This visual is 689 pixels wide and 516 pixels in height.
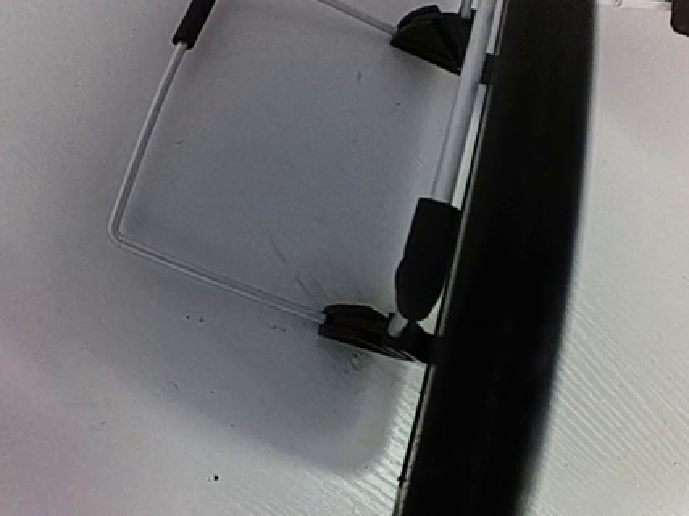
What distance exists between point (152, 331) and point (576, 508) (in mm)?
228

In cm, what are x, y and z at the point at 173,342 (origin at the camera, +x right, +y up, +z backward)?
(-7.1, -3.5, -21.8)

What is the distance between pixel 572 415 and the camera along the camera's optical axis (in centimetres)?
26.2

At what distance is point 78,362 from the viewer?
20.5cm

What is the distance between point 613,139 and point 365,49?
167 mm

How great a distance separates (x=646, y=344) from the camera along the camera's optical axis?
11.25 inches

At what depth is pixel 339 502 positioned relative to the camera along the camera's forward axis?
22.2cm

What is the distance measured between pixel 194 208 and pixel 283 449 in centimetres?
10.9

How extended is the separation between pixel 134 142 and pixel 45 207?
0.159 feet

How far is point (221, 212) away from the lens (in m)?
0.23

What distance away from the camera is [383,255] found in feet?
0.82

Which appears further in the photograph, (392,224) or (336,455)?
(392,224)

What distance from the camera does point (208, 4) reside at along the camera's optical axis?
244mm

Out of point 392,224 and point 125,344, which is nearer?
point 125,344

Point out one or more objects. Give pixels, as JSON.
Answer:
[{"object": "dark band", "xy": [525, 255]}]

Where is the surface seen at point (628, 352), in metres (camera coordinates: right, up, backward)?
(0.161, -0.054, -0.280)

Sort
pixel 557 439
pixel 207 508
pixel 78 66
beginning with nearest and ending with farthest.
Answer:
pixel 207 508 → pixel 78 66 → pixel 557 439

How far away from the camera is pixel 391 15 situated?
11.08 inches
